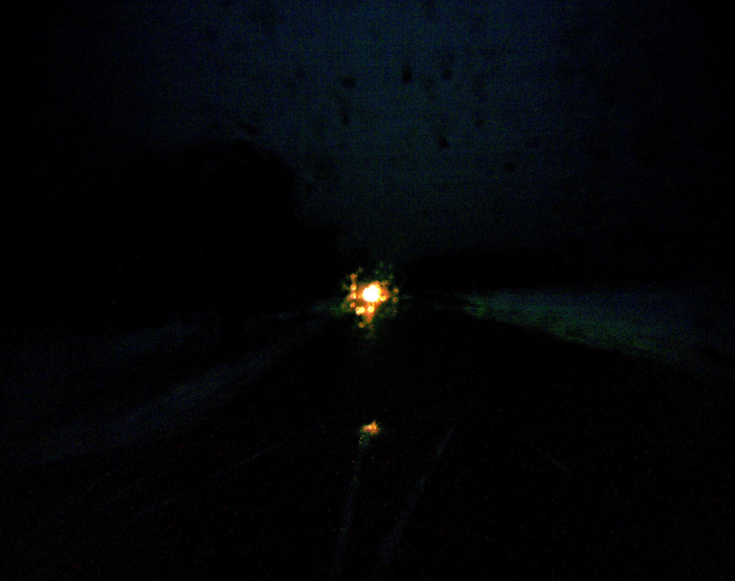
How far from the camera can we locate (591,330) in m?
10.3

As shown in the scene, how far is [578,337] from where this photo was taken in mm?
10148

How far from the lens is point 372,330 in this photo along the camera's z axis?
1042 centimetres

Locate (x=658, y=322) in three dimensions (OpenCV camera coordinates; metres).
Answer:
(11.15, 1.13, 9.94)

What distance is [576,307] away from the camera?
610 inches

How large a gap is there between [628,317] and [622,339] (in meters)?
4.01

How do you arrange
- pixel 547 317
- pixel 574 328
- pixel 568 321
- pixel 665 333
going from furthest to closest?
1. pixel 547 317
2. pixel 568 321
3. pixel 574 328
4. pixel 665 333

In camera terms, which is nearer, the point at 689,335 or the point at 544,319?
the point at 689,335

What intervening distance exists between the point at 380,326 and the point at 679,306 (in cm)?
1541

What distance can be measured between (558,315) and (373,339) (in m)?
11.5

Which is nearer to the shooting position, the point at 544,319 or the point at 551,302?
the point at 544,319

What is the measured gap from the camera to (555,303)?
17.6m

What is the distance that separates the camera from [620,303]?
15526 millimetres

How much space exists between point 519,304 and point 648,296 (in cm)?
808

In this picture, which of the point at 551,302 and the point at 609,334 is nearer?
the point at 609,334

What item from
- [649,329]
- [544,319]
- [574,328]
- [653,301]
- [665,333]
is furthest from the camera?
[653,301]

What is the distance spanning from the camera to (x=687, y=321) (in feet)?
31.2

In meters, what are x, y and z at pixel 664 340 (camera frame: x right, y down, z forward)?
(9.48, 1.49, 8.29)

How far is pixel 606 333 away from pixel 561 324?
7.89ft

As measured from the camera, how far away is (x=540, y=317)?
14088 mm

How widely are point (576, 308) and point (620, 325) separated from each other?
4944mm

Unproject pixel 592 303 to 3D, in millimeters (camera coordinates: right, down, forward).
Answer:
(14137, 635, 16330)

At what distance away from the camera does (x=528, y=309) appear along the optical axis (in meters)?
17.3
